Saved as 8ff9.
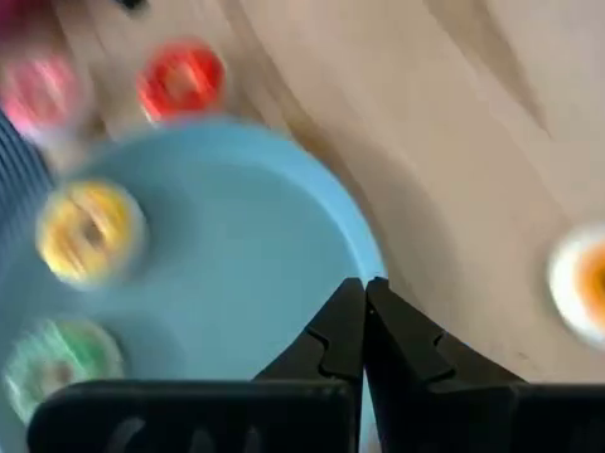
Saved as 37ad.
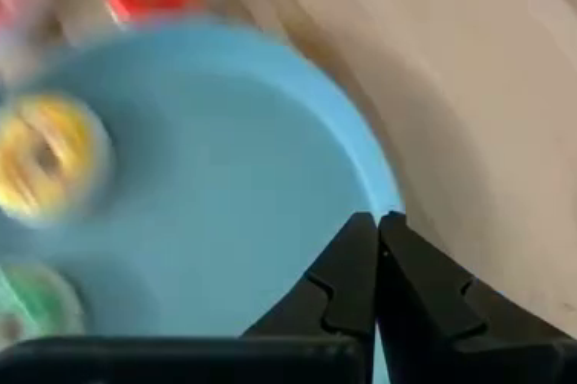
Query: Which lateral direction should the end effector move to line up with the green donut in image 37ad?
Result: left
